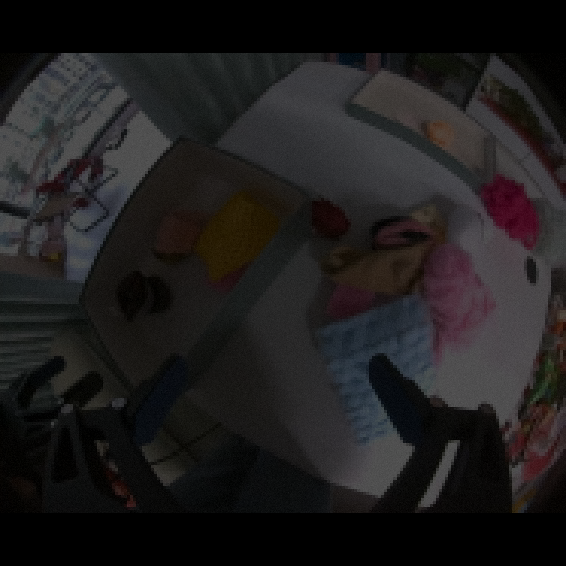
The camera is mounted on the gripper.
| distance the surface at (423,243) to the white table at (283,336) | 19 cm |
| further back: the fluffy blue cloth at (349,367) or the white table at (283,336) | The white table |
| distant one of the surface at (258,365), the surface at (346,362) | The surface at (258,365) |
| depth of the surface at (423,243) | 18 cm |
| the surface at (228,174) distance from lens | 26 cm |
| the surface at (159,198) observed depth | 25 cm |
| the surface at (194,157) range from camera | 25 cm |
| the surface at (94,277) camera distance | 23 cm |
